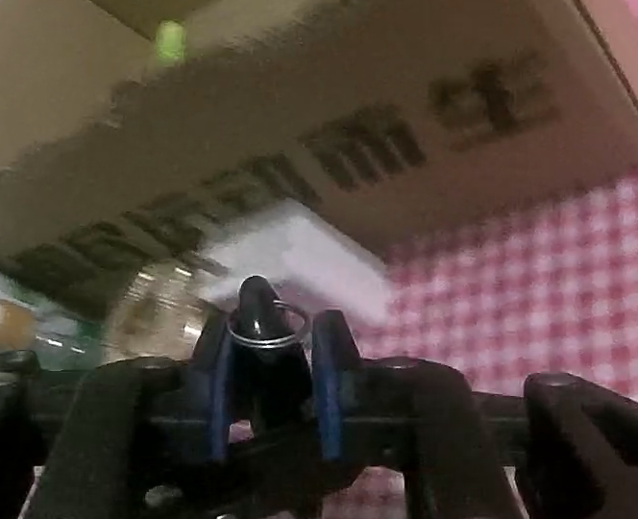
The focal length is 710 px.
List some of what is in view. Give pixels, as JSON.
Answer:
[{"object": "metal ring", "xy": [276, 329]}]

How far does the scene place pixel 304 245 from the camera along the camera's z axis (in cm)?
22.2

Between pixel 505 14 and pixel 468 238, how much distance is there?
96 mm

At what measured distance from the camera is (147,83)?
177 mm

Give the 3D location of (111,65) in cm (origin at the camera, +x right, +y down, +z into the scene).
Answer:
(-12.8, -11.8, 42.3)

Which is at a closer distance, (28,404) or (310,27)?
(28,404)

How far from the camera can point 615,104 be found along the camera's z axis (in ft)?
0.580

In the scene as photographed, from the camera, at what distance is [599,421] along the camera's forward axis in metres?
0.083

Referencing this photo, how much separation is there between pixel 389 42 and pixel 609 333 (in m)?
0.100

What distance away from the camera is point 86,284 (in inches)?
11.41

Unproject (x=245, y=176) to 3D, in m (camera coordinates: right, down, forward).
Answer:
(-0.022, -0.025, 0.213)

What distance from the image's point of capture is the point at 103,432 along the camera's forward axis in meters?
0.078

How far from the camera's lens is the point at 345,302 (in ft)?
0.765

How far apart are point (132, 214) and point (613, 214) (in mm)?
154

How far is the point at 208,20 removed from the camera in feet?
1.333

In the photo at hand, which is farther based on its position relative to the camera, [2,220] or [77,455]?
[2,220]

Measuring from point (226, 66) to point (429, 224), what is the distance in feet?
0.309

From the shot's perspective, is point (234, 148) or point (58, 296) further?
point (58, 296)
